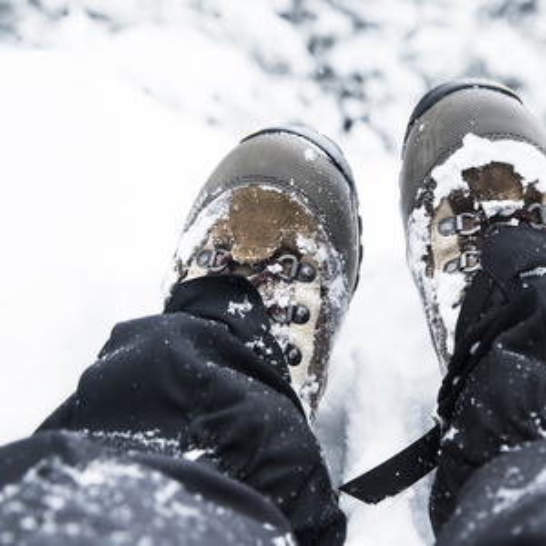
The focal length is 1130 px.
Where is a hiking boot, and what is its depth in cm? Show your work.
Pixel: (281, 241)
Edges: (259, 131), (313, 412)
Span in pixels = √((313 - 259)² + (412 - 131)²) = 286 px
Physical span ≈ 18.0 cm
Depth = focal length · physical span / span in pixels = 1130 · 18.0 / 286 = 71.1 cm
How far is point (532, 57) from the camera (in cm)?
94.3
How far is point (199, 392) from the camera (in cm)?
51.1
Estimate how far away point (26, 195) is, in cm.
73.8
